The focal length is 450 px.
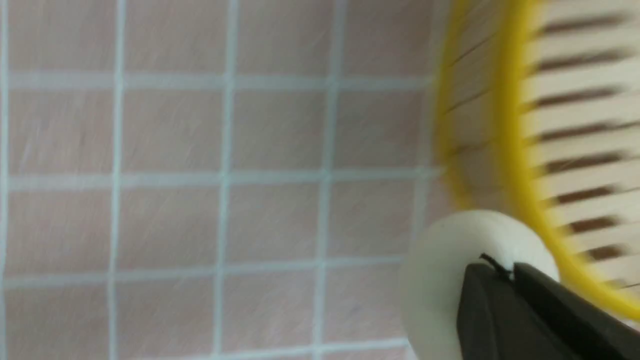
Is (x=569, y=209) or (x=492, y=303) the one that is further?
(x=569, y=209)

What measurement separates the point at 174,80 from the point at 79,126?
0.05 m

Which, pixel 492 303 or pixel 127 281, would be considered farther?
pixel 127 281

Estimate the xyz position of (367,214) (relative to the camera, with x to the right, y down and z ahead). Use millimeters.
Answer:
(21, 14, 220)

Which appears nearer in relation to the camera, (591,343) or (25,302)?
(591,343)

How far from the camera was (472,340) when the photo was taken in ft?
0.34

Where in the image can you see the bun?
[440, 270]

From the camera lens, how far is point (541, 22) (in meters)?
0.20

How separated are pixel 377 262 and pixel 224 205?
0.08 m

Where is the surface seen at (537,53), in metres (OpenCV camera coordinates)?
(0.096, -0.059, 0.203)

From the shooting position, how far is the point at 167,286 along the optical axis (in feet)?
0.70

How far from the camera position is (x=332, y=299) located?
0.727ft

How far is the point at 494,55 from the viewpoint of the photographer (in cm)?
16.5

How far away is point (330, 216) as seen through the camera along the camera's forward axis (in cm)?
21.8

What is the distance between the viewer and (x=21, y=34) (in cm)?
19.4

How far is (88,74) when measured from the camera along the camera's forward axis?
0.653ft

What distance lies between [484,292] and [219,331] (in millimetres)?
152

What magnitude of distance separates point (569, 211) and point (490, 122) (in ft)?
0.23
